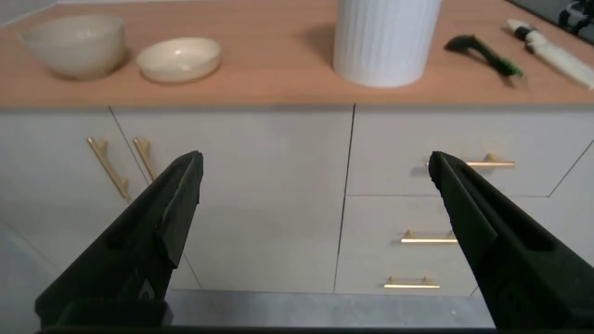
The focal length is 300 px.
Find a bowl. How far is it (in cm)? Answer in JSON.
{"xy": [178, 60], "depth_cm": 51.9}
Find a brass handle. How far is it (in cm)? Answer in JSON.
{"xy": [97, 147], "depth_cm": 51.5}
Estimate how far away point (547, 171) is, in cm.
52.7
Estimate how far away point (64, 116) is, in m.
0.484
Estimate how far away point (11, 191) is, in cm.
64.5
